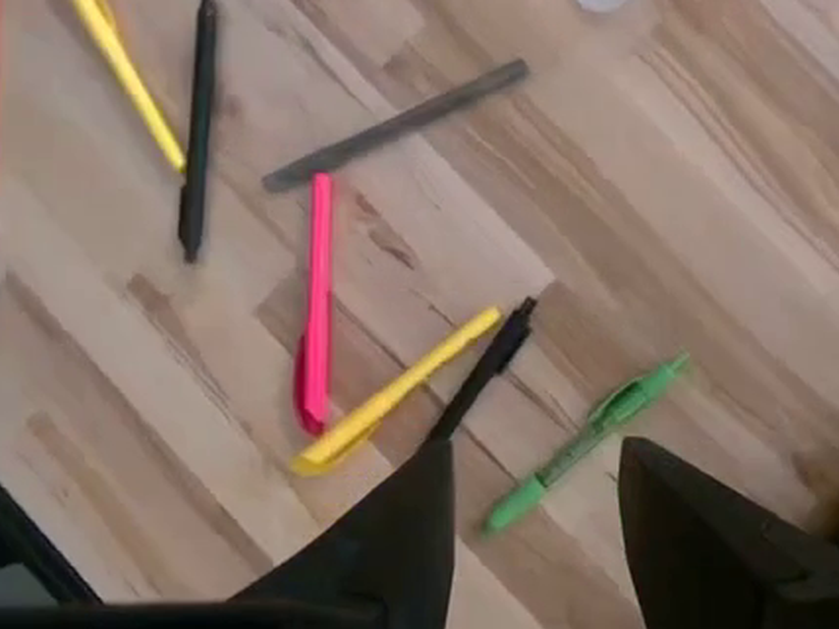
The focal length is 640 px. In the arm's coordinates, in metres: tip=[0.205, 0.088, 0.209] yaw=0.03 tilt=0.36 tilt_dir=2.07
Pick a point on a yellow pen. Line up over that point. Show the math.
Yellow pen: pixel (393, 394)
Going straight down, the gripper lands at: (567, 376)
Offset right in the image ~ -0.088 m
Offset up in the image ~ -0.009 m
Image right, in the arm's axes = (cos(yaw), sin(yaw)) = (cos(0.03), sin(0.03)) = (1.000, 0.030)
Image up, in the arm's axes = (-sin(yaw), cos(yaw)) = (-0.030, 1.000)
Move = offset right * image right + offset up * image up = -0.088 * (1.000, 0.030) + (-0.009) * (-0.030, 1.000) = (-0.088, -0.012) m
Goal = tip + move = (0.205, 0.088) + (-0.088, -0.012) = (0.117, 0.076) m
Length of the move = sqrt((-0.088)**2 + (-0.012)**2) = 0.089 m
Lined up before the move (within 0.02 m)? 0.089 >= 0.02, so no
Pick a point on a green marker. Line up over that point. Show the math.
Green marker: pixel (590, 443)
Going straight down, the gripper lands at: (567, 376)
Offset right in the image ~ 0.012 m
Offset up in the image ~ -0.033 m
Image right, in the arm's axes = (cos(yaw), sin(yaw)) = (cos(0.03), sin(0.03)) = (1.000, 0.030)
Image up, in the arm's axes = (-sin(yaw), cos(yaw)) = (-0.030, 1.000)
Move = offset right * image right + offset up * image up = 0.012 * (1.000, 0.030) + (-0.033) * (-0.030, 1.000) = (0.013, -0.033) m
Goal = tip + move = (0.205, 0.088) + (0.013, -0.033) = (0.218, 0.055) m
Length of the move = sqrt(0.013**2 + (-0.033)**2) = 0.035 m
Lined up before the move (within 0.02 m)? 0.035 >= 0.02, so no
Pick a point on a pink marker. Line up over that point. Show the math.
Pink marker: pixel (315, 305)
Going straight down, the gripper lands at: (567, 376)
Offset right in the image ~ -0.131 m
Offset up in the image ~ 0.037 m
Image right, in the arm's axes = (cos(yaw), sin(yaw)) = (cos(0.03), sin(0.03)) = (1.000, 0.030)
Image up, in the arm's axes = (-sin(yaw), cos(yaw)) = (-0.030, 1.000)
Move = offset right * image right + offset up * image up = -0.131 * (1.000, 0.030) + 0.037 * (-0.030, 1.000) = (-0.132, 0.033) m
Goal = tip + move = (0.205, 0.088) + (-0.132, 0.033) = (0.073, 0.121) m
Length of the move = sqrt((-0.132)**2 + 0.033**2) = 0.136 m
Lined up before the move (within 0.02 m)? 0.136 >= 0.02, so no
